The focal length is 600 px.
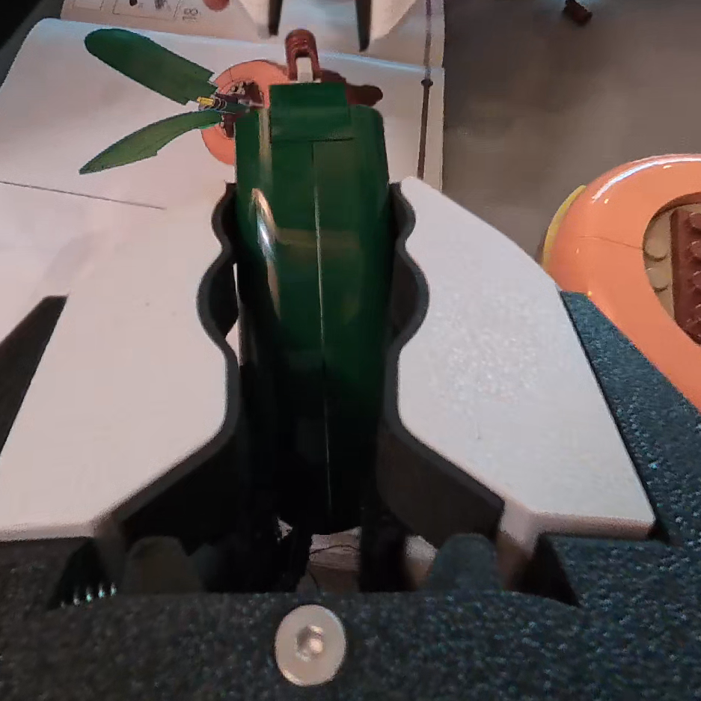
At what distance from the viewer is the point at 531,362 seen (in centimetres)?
8.5

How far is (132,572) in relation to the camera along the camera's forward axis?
63mm

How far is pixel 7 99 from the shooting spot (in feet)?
0.698

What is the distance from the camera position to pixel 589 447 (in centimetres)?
7.6

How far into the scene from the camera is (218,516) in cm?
8.0
